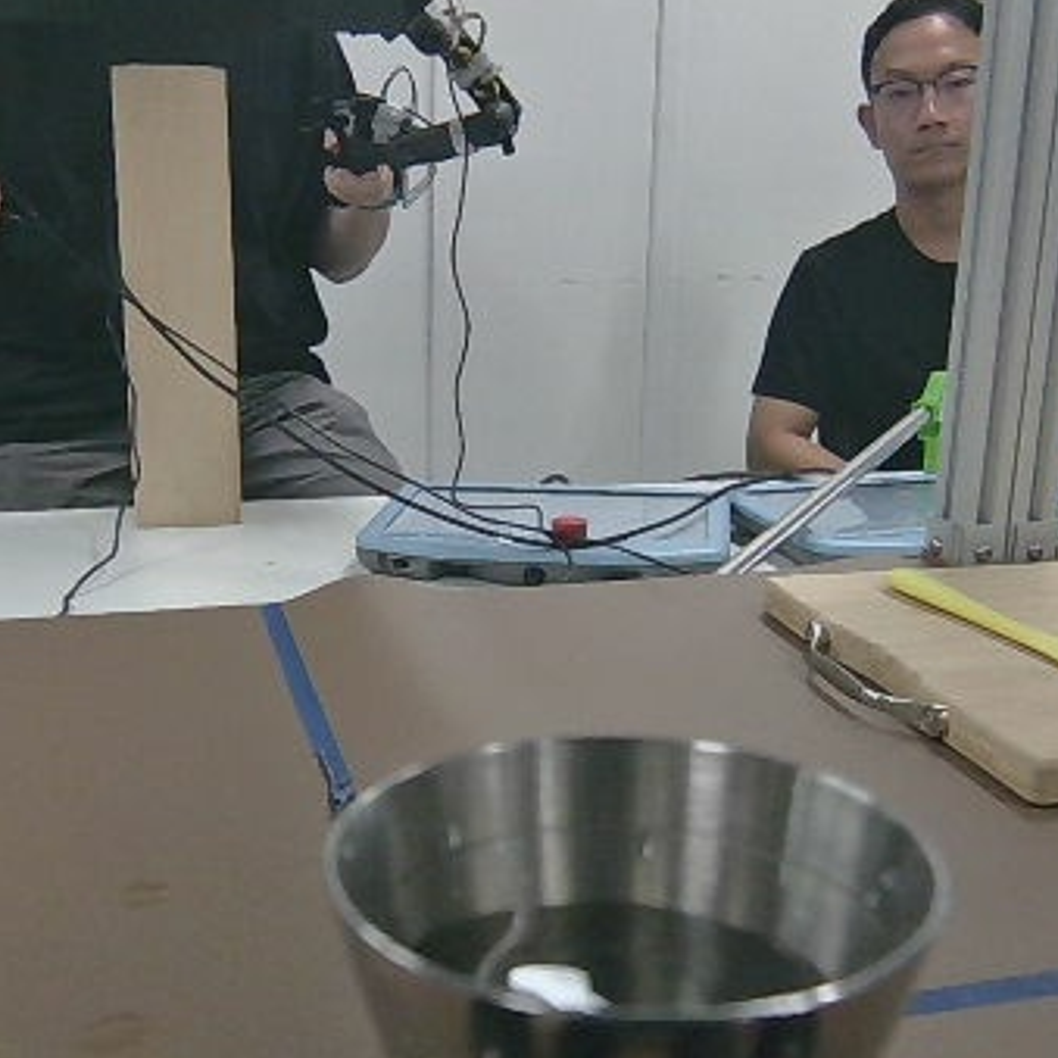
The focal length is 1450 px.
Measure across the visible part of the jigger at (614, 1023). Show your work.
Physical size ≈ 3.8 cm
Opposite edges: (376, 1023), (891, 1023)
Size in the image = 891 − 376 = 515 px
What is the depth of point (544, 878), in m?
0.14
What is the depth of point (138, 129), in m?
1.21
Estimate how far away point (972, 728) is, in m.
0.53
